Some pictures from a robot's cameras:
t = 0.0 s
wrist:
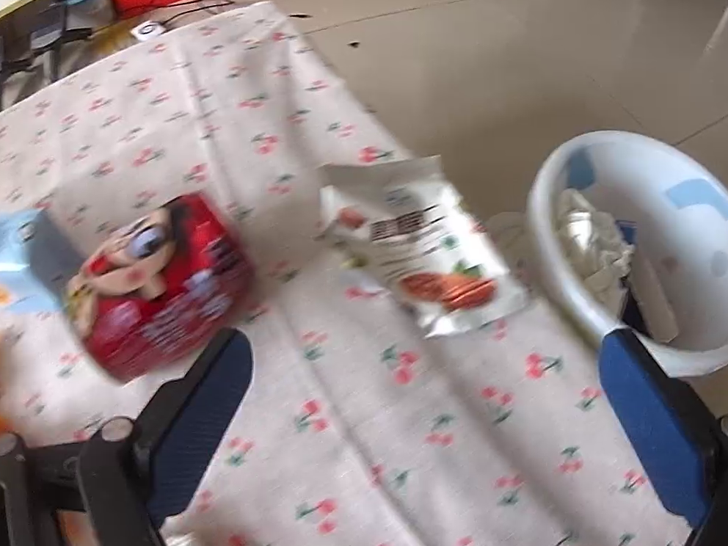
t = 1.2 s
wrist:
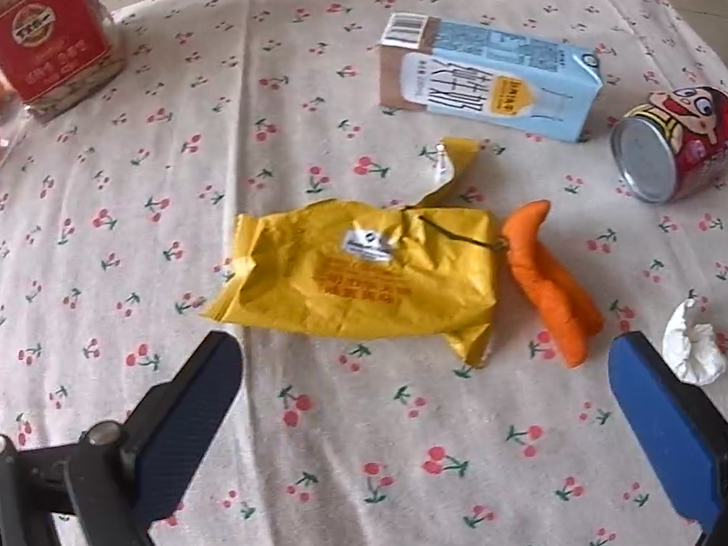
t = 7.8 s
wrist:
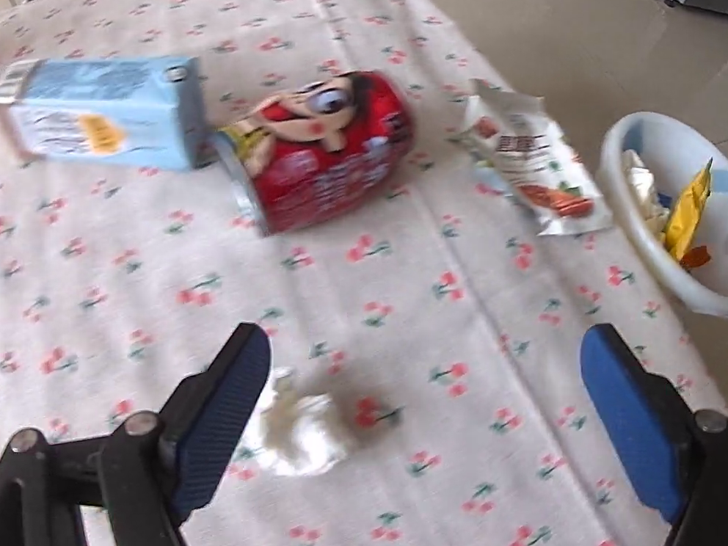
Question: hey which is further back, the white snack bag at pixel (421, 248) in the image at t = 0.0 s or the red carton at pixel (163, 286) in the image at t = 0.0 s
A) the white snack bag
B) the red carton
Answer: A

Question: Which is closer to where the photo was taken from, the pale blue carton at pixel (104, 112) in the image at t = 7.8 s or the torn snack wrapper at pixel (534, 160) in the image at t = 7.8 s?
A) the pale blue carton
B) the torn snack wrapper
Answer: A

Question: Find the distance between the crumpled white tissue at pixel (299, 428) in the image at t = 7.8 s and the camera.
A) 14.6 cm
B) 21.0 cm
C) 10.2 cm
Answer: A

